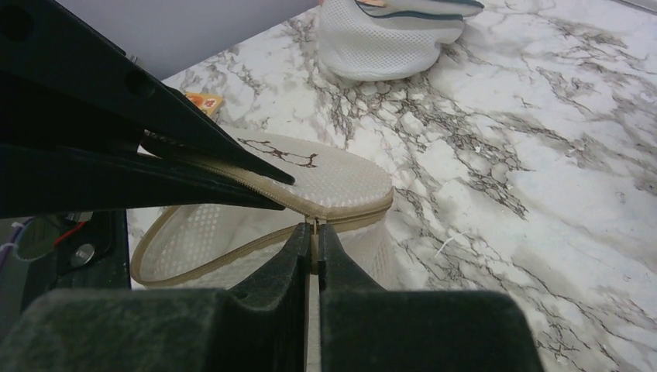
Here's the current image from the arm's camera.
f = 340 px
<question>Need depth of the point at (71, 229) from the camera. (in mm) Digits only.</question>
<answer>422</answer>
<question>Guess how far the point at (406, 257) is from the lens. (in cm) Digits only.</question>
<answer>30.6</answer>
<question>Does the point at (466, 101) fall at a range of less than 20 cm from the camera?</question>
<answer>no</answer>
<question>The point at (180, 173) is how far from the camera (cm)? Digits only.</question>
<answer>12.2</answer>
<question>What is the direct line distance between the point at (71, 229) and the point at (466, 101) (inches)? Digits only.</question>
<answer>20.3</answer>
